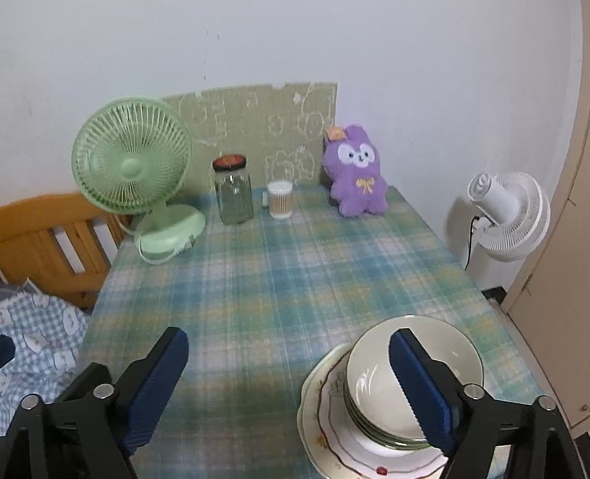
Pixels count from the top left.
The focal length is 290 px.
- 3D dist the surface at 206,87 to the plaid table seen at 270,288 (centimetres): 45.8
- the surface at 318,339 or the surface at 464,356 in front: surface at 464,356
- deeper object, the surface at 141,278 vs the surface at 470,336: surface at 141,278
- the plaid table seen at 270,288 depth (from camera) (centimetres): 47.1
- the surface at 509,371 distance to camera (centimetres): 31.0
